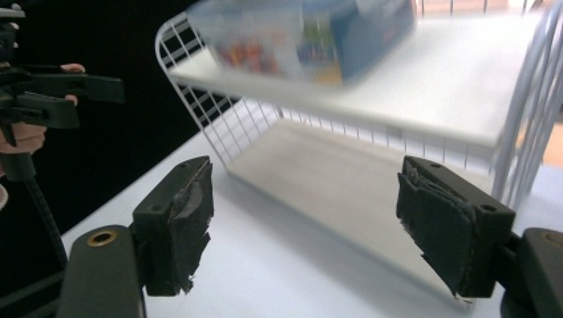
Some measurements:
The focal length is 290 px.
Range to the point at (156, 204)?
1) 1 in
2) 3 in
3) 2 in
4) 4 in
2) 3 in
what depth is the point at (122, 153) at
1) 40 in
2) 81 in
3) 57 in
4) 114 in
1) 40 in
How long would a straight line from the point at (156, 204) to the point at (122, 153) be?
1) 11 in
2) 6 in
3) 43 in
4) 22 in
3) 43 in
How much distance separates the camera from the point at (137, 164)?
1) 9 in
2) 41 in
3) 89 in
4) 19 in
2) 41 in
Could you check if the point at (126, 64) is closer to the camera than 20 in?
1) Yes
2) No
2) No
